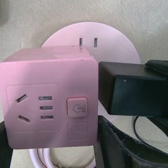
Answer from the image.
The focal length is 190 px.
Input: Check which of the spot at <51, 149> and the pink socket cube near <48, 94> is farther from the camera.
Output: the spot at <51, 149>
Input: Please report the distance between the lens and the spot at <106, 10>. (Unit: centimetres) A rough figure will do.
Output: 18 centimetres
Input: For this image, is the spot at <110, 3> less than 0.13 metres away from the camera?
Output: no
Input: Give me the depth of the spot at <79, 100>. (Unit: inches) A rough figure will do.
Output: 4 inches
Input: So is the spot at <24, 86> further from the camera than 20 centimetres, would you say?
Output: no
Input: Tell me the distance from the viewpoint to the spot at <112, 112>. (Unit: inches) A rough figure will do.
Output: 5 inches
